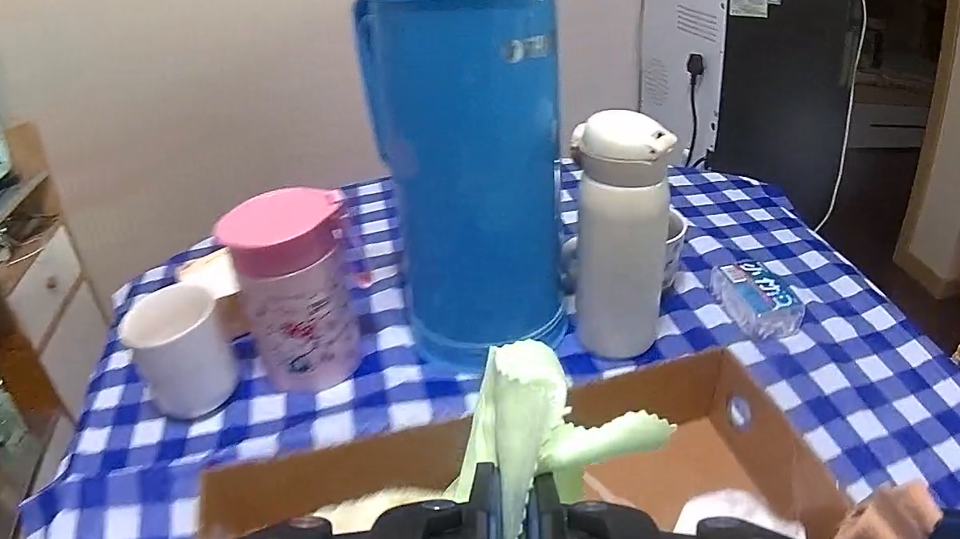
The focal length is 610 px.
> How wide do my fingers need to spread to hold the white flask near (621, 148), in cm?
Something like 6.3 cm.
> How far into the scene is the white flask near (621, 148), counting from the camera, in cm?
I'd estimate 37.8 cm.
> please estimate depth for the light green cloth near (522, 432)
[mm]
About 138 mm from the camera.
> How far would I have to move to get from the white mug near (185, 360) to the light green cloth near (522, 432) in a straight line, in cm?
About 35.9 cm.
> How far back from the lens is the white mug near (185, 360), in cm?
Somewhere near 39.9 cm.
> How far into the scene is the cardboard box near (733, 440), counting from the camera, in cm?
It's about 38.4 cm away.
